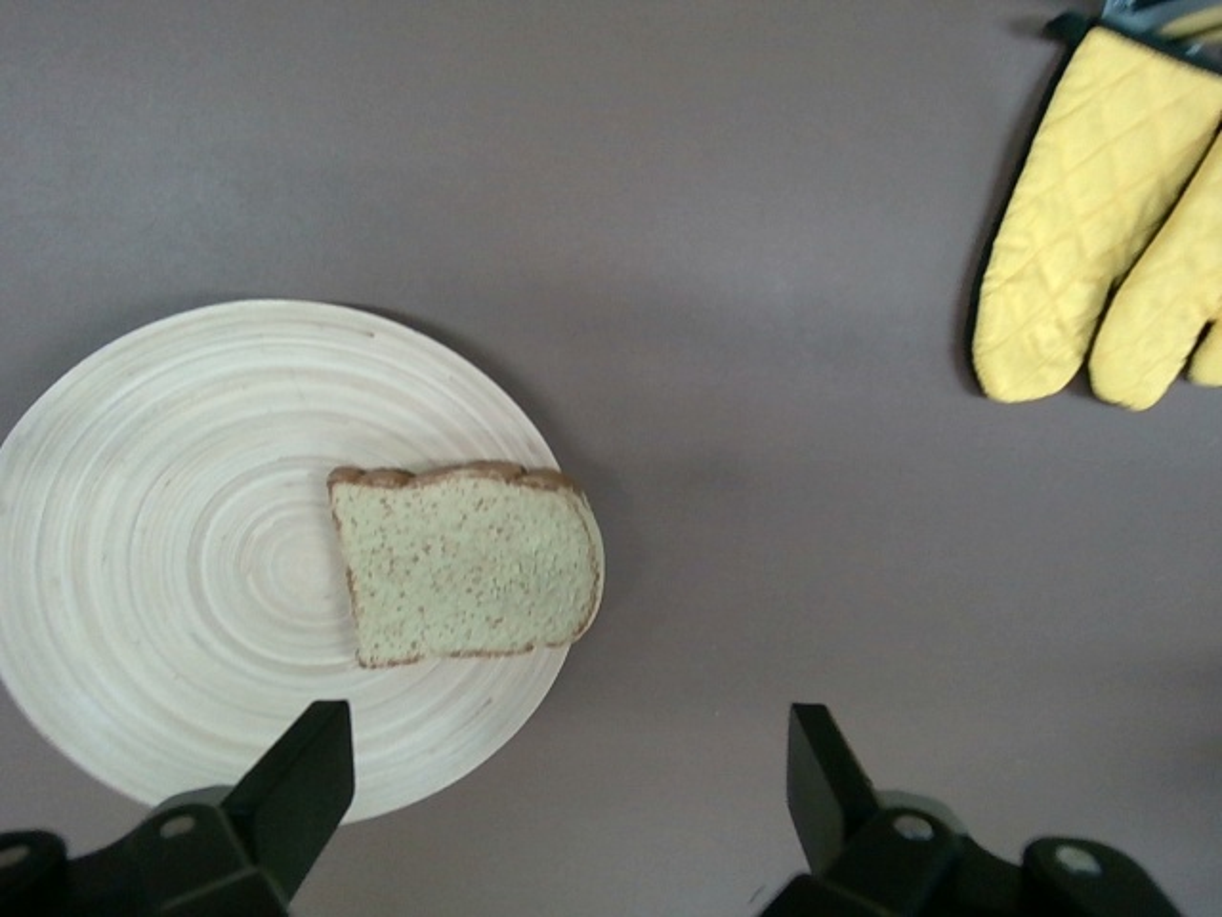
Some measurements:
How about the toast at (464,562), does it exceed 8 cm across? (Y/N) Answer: Y
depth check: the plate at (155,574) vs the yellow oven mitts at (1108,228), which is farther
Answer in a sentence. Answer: My answer is the yellow oven mitts.
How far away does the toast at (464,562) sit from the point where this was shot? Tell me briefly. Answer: Around 41.0 cm.
